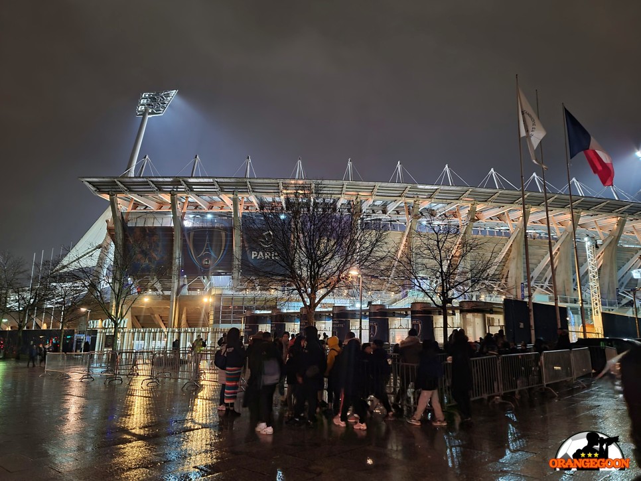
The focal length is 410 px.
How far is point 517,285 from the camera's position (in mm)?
52344

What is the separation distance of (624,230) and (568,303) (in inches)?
834

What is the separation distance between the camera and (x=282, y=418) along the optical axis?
29.8ft

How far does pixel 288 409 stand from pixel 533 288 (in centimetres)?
5232

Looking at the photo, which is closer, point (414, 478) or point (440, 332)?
point (414, 478)

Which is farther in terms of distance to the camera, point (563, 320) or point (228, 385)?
point (563, 320)

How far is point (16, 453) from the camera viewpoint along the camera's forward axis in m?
6.10

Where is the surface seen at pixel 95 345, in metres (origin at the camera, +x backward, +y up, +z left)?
(-37.12, -9.43, 20.27)

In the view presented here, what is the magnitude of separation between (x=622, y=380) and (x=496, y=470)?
285 cm

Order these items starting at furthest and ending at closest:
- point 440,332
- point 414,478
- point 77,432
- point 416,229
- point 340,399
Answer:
point 416,229 > point 440,332 > point 340,399 > point 77,432 > point 414,478

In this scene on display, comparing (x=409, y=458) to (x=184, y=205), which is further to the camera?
(x=184, y=205)

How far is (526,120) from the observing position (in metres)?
20.8

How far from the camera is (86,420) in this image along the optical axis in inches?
340

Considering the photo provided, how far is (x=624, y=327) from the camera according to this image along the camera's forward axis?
34.6 metres

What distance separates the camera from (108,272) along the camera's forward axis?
39.5 metres

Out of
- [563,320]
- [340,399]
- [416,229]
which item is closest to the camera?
[340,399]

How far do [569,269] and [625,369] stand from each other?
58.8m

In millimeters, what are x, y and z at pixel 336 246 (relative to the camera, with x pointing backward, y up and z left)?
(-20312, -294, -800)

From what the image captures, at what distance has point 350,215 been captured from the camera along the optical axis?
2188 centimetres

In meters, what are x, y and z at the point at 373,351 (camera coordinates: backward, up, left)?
(-9.08, -2.45, -1.16)

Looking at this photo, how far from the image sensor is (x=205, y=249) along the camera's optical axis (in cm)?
5109

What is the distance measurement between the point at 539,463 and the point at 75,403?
428 inches

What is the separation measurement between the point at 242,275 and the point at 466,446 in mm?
34204
